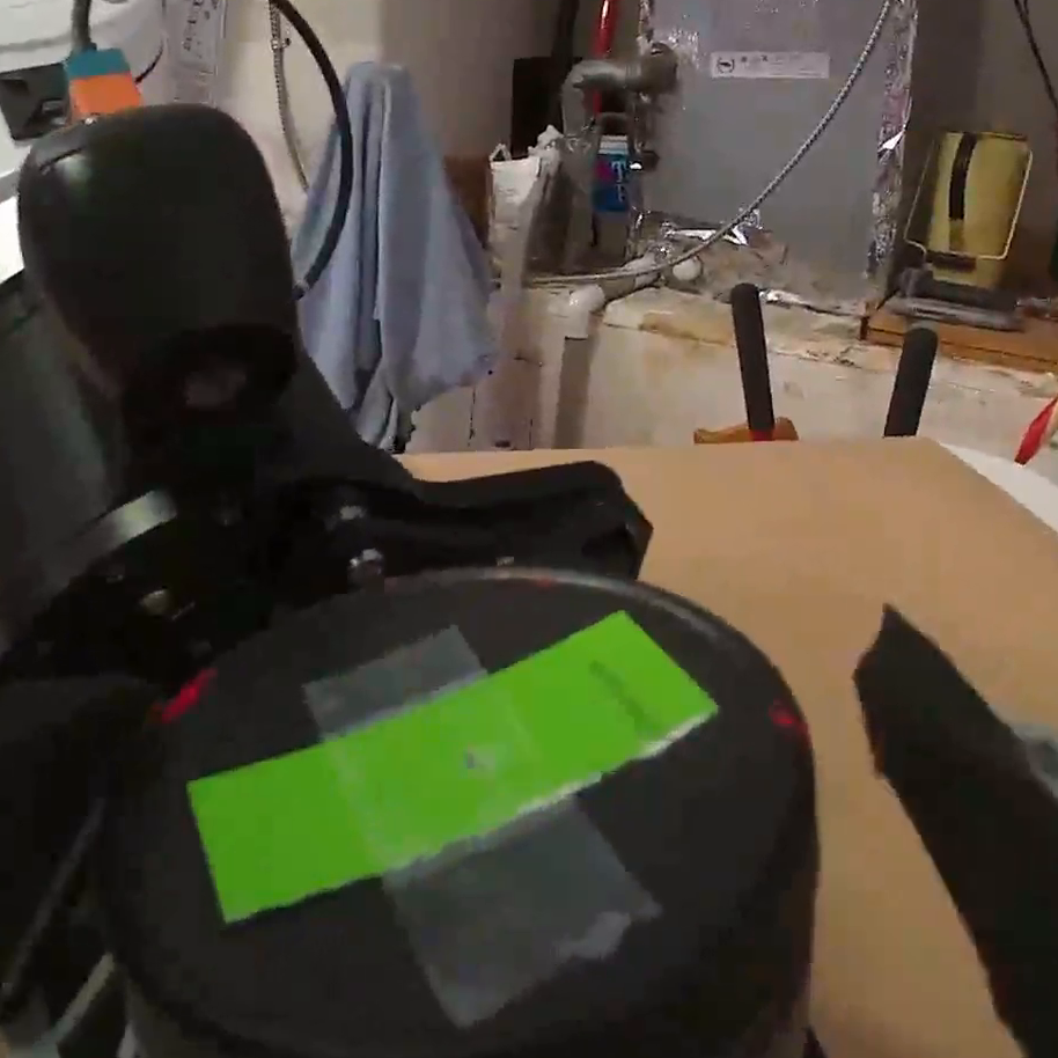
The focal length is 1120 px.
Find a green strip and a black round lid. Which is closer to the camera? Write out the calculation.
Green strip: at (457, 765), depth ≈ 9.9 cm
Black round lid: at (302, 1029), depth ≈ 7.9 cm
Depths: 7.9 < 9.9
Closer: black round lid
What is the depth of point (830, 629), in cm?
29.6
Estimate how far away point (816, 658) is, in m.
0.283
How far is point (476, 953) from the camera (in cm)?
8.3
